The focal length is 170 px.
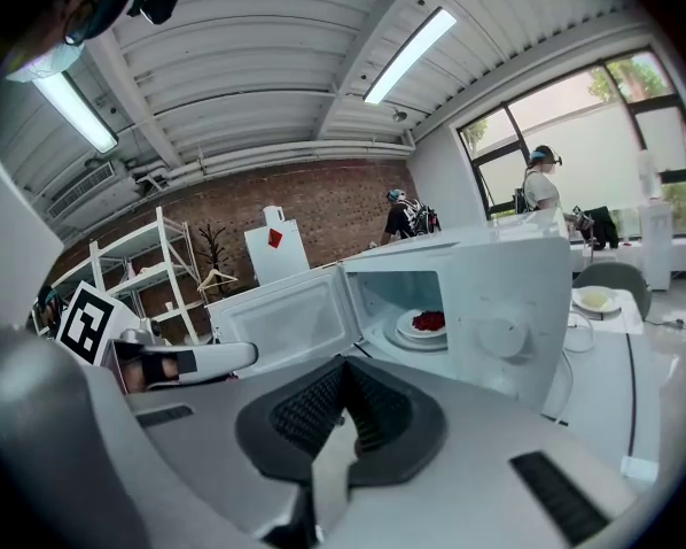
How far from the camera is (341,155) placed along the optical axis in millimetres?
2164

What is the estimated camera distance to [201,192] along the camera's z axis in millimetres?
1626

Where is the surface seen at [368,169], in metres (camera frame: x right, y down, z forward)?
(0.408, -1.661, 2.437)

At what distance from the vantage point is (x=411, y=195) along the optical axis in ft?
8.90

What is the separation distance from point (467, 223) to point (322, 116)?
2467mm

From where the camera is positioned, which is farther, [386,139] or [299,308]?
[386,139]

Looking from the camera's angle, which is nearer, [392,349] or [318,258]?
[392,349]

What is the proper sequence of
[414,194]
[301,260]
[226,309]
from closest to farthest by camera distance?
[226,309]
[301,260]
[414,194]

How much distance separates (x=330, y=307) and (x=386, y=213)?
2473mm

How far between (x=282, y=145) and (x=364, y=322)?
6.951 feet

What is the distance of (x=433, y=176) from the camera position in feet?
7.82

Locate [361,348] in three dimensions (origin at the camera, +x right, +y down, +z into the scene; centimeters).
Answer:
(4.7, 18.4, 40.5)

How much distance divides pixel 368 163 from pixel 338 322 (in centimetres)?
281.3

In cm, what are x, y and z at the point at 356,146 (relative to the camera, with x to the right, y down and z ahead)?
(17.9, -174.6, 200.6)

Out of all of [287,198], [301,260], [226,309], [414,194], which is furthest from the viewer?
[414,194]

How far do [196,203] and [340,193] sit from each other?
6.169 feet

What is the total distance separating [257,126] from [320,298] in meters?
2.29

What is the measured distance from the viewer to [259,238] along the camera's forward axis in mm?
1406

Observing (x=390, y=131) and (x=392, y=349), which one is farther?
(x=390, y=131)

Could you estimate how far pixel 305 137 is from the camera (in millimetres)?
1969

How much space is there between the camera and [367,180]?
242.4 cm

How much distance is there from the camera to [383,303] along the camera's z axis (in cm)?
43.7

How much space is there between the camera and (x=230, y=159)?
143.5cm
